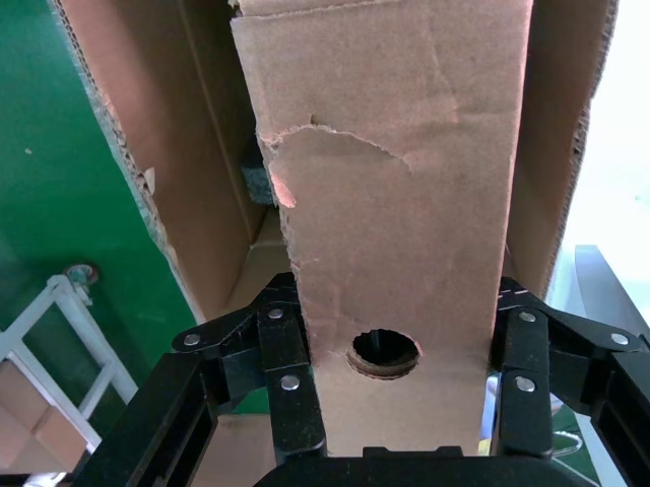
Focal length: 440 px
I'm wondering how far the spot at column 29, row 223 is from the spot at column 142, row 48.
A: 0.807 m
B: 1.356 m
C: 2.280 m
B
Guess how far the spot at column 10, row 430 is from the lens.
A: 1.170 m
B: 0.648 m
A
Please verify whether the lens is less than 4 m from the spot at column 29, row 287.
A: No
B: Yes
B
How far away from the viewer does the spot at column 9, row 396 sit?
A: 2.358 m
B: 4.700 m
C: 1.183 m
C
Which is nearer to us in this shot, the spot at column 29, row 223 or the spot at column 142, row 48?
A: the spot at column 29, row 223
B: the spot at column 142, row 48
B
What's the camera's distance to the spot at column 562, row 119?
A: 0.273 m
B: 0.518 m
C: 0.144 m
A
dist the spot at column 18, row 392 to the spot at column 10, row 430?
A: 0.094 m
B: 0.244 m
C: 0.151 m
A
